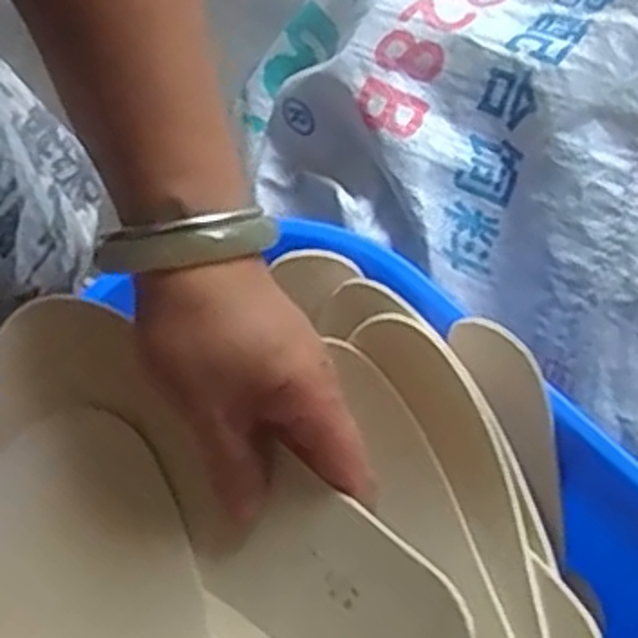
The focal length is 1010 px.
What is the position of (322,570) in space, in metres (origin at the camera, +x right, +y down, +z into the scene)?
(0.003, 0.096, 0.411)

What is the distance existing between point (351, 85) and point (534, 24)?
0.427 feet

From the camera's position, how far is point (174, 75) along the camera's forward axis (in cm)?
37.5

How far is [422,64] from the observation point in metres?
0.667

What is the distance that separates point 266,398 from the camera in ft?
1.279

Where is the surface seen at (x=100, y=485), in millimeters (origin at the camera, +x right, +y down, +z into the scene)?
(-87, 66, 439)

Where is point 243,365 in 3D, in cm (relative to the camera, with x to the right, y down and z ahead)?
(-2.7, 1.6, 38.5)

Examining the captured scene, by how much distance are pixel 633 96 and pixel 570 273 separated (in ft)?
0.391

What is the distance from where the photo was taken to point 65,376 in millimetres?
439

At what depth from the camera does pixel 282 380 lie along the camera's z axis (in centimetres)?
39.0

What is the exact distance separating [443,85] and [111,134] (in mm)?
332

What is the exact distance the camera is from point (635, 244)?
0.616 metres

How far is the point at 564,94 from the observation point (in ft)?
2.029

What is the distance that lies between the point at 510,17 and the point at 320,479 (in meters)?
0.382

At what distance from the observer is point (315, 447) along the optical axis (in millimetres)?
410

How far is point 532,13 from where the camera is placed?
0.653 meters

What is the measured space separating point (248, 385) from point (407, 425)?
0.473ft

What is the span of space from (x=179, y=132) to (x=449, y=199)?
31.1cm
